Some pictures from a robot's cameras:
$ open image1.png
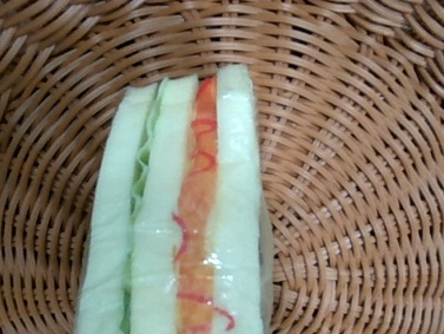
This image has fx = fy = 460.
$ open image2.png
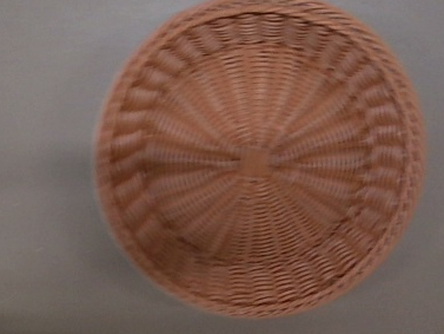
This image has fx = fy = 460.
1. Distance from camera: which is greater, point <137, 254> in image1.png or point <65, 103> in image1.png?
point <65, 103> in image1.png
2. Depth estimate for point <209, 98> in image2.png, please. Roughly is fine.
17 in
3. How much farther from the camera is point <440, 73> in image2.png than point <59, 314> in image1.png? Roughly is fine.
10 in
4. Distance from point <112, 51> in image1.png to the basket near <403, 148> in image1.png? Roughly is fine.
5 in
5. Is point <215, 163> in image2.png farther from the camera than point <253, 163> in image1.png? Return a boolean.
true
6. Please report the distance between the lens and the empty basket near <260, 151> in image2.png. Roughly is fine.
18 in
